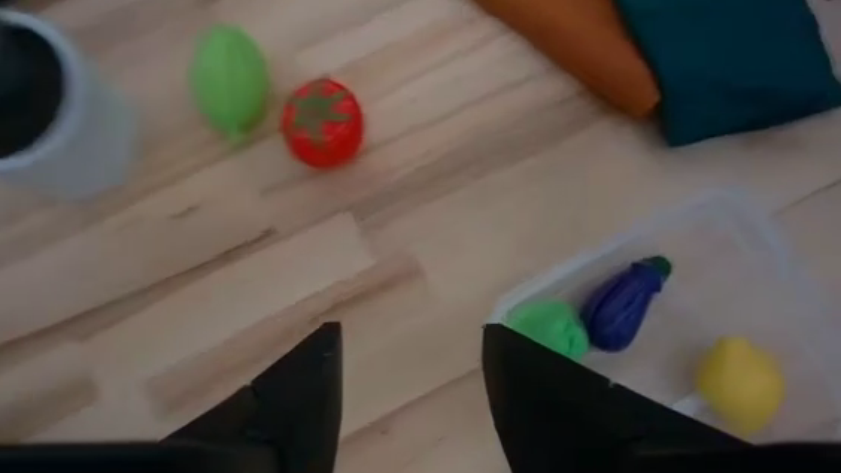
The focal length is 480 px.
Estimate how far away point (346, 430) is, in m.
0.322
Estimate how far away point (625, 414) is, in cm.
6.5
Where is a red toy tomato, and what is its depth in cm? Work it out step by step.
Position in the image: (322, 121)
Edge pixels: (304, 86), (342, 162)
Size in the image = sqrt((342 - 304)**2 + (162 - 86)**2) = 85 px
Actual size ~ 5.2 cm
Distance = focal length * actual size / size in the image = 480 * 5.2 / 85 = 29.4 cm
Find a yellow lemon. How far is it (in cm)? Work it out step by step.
Position in the image: (740, 373)
Edge pixels: (715, 410), (770, 355)
Size in the image = sqrt((770 - 715)**2 + (410 - 355)**2) = 78 px
Actual size ~ 4.6 cm
Distance = focal length * actual size / size in the image = 480 * 4.6 / 78 = 28.3 cm
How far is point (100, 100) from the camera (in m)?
0.290
